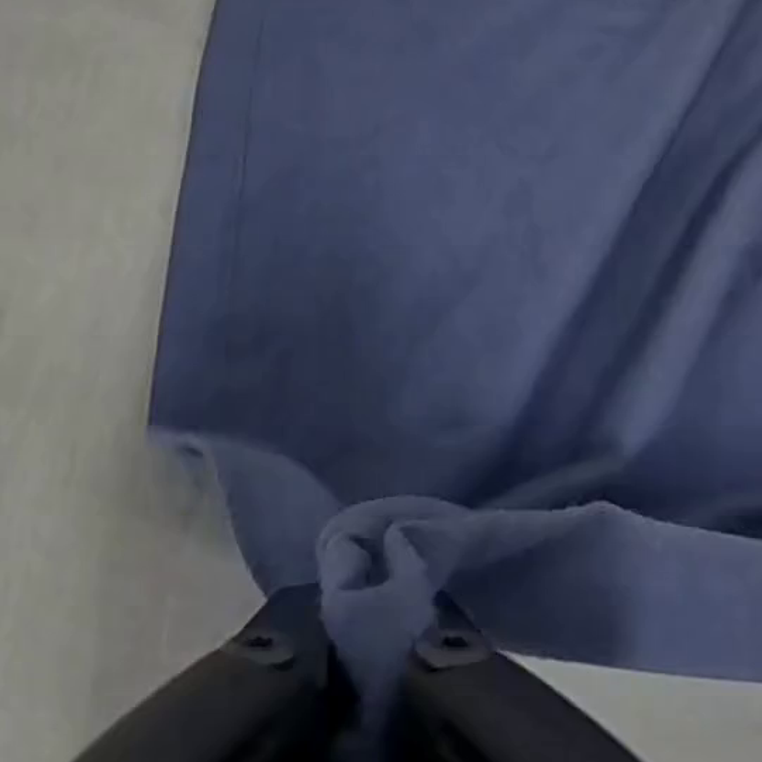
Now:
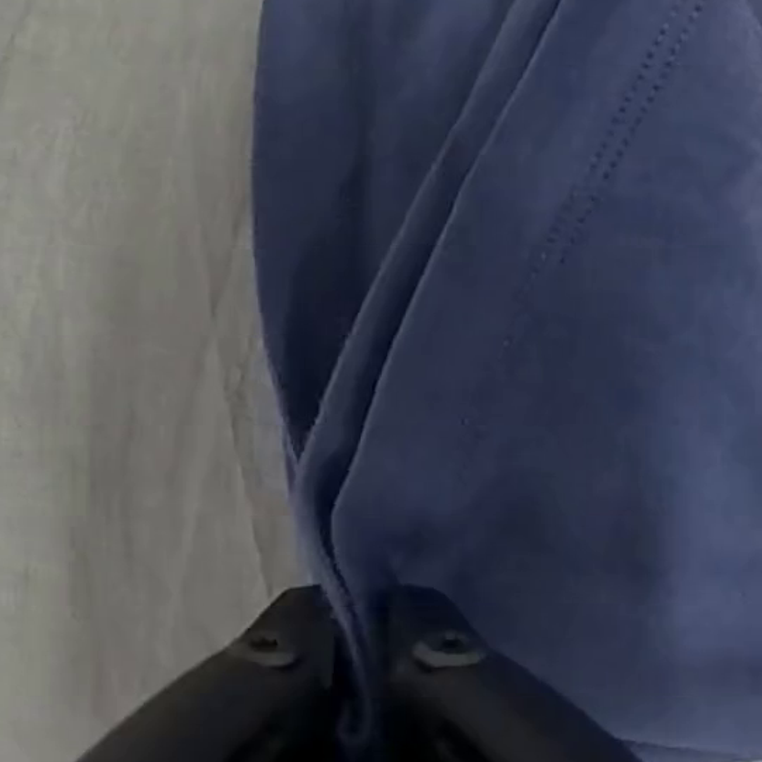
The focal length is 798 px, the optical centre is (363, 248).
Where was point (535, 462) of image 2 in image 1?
out of view
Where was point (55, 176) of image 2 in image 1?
out of view
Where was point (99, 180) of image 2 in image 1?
out of view
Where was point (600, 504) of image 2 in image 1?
out of view
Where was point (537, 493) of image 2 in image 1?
out of view
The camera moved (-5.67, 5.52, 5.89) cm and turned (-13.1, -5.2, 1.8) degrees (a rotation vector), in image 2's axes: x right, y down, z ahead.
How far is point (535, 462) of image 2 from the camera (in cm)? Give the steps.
Match in image 1: out of view, so can't triangulate
Depth by eye ≈ 12.2 cm
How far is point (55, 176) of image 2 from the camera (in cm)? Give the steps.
Match in image 1: out of view, so can't triangulate
Depth by eye ≈ 13.5 cm
